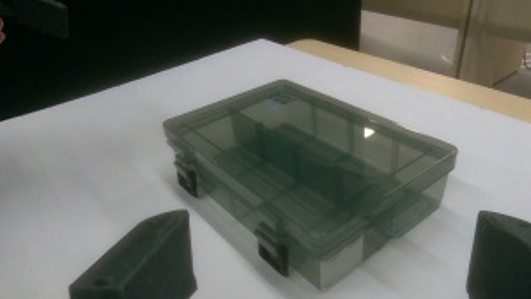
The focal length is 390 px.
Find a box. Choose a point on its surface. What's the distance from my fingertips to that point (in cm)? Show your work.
Where the fingertips would meet: pixel (327, 229), depth ≈ 11.2 cm
Box: pixel (326, 177), depth ≈ 29.4 cm
Forward = object depth - fingertip depth = 29.4 - 11.2 = 18.2 cm
Right of the fingertips ≈ 1.3 cm
Down from the fingertips ≈ -2.9 cm
Distance = √(forward² + right² + down²) = √(18.2² + 1.3² + (-2.9)²) = 18.5 cm
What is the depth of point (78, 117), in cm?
46.3
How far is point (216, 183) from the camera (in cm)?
29.4
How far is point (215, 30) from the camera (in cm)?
105.0
